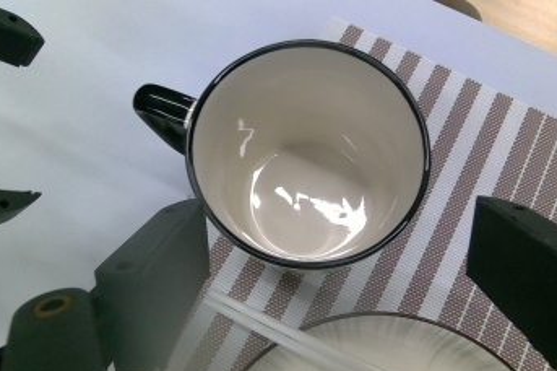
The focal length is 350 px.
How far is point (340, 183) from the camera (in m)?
0.222
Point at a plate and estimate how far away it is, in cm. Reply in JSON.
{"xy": [429, 355], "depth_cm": 18.1}
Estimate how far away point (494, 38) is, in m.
0.251
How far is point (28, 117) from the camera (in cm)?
23.7
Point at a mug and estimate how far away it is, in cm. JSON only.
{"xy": [312, 126], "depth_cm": 20.3}
